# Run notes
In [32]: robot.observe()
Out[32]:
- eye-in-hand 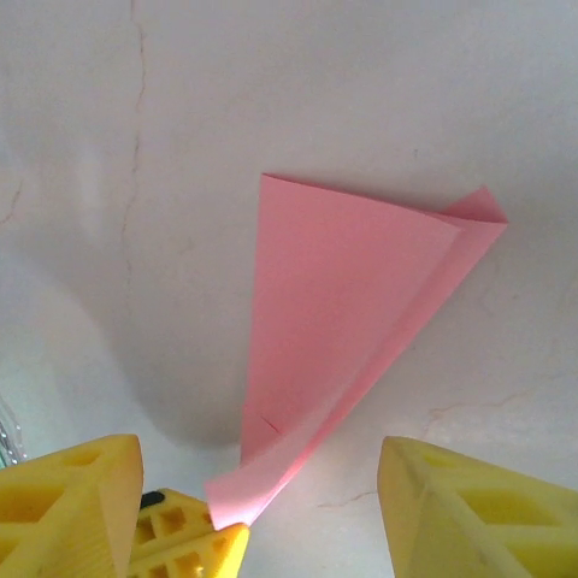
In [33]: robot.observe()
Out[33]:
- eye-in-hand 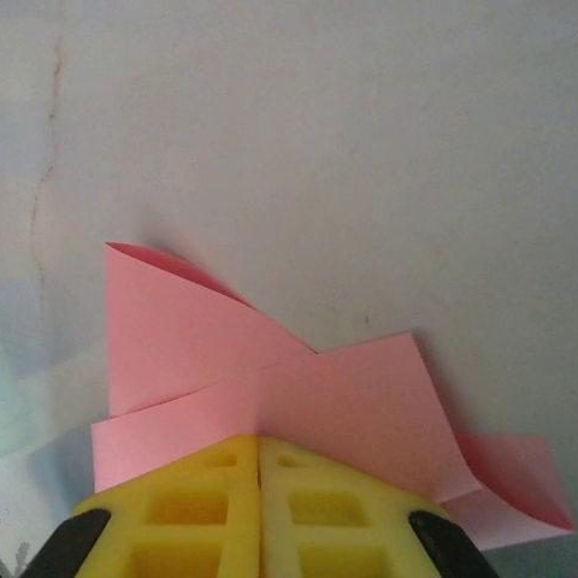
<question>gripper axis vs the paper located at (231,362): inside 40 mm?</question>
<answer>Yes.</answer>
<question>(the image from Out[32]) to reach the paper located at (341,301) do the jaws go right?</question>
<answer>Yes.</answer>
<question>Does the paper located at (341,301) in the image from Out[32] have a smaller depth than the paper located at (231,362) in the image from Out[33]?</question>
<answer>No.</answer>
